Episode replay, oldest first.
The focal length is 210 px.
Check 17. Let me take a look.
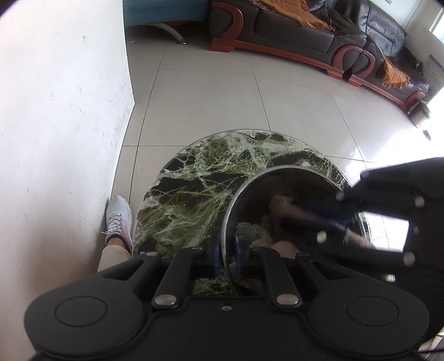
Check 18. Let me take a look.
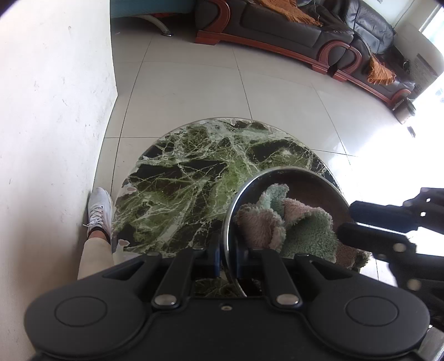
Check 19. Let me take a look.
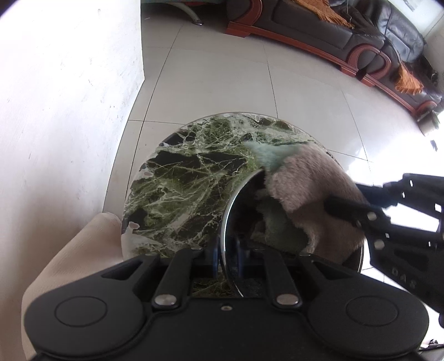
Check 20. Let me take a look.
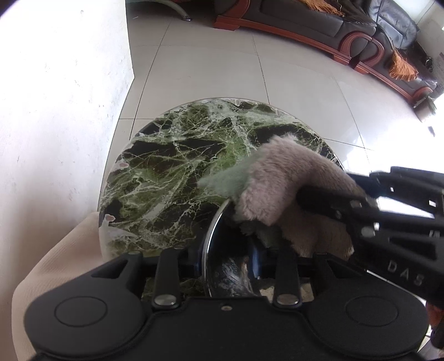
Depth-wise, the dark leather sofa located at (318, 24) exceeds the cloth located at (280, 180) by 86.5 cm.
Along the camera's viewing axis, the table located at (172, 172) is 18.7 cm out.
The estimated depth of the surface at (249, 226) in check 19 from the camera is 14.3 cm.
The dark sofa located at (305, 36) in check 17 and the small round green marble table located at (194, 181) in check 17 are 154.3 cm apart.
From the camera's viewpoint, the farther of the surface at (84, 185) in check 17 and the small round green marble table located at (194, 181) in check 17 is the surface at (84, 185) in check 17.
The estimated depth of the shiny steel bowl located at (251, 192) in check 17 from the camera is 15.3 cm.
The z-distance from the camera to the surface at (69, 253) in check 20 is 24.8 cm.
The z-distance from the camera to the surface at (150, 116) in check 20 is 77.2 cm.
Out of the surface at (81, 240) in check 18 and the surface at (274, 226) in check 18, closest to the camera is the surface at (274, 226) in check 18.
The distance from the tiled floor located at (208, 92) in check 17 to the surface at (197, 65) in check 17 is 29.8 cm.
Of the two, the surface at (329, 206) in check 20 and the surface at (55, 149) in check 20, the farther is the surface at (55, 149) in check 20.
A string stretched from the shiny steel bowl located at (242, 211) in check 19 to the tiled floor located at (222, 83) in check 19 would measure 99.7 cm.
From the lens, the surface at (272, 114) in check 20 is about 24.0 cm away.
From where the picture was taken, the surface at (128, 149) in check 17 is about 79.5 cm away.
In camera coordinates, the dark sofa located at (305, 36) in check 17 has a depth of 111.8 cm.
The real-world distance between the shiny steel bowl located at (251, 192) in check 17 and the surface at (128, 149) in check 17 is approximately 79.3 cm.
